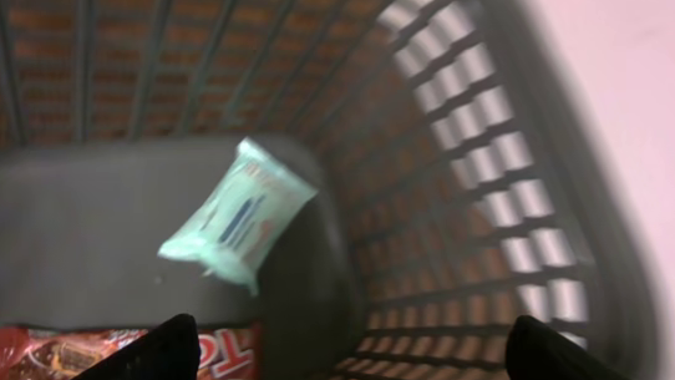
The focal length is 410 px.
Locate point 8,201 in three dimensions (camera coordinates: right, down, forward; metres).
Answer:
(-0.229, 0.008, 0.286)

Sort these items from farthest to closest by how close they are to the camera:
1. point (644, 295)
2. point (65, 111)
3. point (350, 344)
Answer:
1. point (350, 344)
2. point (65, 111)
3. point (644, 295)

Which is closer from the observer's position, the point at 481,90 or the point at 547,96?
the point at 547,96

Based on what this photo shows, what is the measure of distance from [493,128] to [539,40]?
0.062 m

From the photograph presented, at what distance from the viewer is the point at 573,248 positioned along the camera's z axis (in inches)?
9.75

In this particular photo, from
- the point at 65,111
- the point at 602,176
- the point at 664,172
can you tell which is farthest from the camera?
the point at 664,172

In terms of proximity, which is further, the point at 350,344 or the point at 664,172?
the point at 664,172

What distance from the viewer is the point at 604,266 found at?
0.233 meters

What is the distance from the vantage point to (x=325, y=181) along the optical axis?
0.430 m

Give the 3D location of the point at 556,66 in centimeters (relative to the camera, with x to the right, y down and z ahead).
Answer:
(13.8, -7.8, 25.1)

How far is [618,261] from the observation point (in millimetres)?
228

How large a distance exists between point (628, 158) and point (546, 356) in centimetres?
49.3

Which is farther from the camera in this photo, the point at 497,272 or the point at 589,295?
the point at 497,272

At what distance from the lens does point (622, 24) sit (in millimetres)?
439

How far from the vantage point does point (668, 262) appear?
454 millimetres

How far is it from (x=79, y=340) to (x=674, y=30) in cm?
60.3

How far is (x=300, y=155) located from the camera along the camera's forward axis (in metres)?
0.431

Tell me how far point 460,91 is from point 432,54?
0.113 feet

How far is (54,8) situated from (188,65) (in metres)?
0.083

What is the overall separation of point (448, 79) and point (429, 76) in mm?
17

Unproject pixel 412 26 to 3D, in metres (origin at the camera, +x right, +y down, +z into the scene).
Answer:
(0.055, -0.118, 0.292)

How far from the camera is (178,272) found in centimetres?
32.9

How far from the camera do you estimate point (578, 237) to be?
9.67 inches
